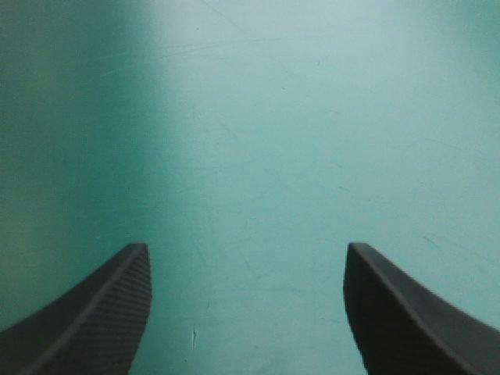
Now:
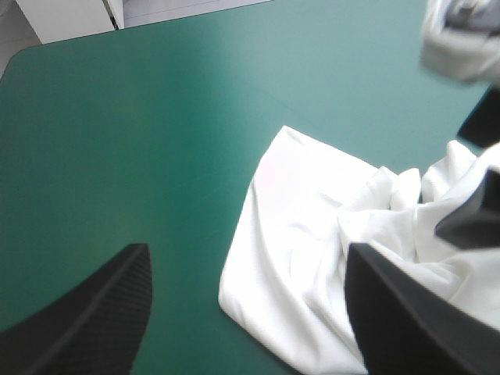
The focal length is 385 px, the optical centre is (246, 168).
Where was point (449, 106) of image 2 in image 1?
[375, 20]
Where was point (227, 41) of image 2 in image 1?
out of view
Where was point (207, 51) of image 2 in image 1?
out of view
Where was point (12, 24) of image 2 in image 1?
out of view
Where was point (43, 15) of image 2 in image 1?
out of view
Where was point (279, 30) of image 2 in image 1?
out of view
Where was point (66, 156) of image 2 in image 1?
out of view
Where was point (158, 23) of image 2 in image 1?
out of view
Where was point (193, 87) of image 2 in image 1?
out of view
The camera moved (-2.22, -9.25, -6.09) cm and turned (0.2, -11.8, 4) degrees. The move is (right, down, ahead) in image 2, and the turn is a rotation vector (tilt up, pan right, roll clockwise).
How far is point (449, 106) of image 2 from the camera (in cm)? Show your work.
In image 1: (375, 20)
Lens distortion: small
Corrected for the turn = (375, 20) rotated by (-0.2, 11.8, -4) degrees = (459, -5)
Parallax in y = -5 - 106 = -111 px
Pixels from centre = -5 - 168 = -173 px
Depth = (focal length * move down - pixels from centre * move ahead) / parallax = (385 * (-9.25) - (-173) * (-6.09)) / (-111) = (-3561.25 - 1053.57) / (-111) = -4614.82 / (-111) = 41.6 cm
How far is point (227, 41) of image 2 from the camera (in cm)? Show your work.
In image 1: out of view, so can't triangulate
Depth ~ 56.1 cm
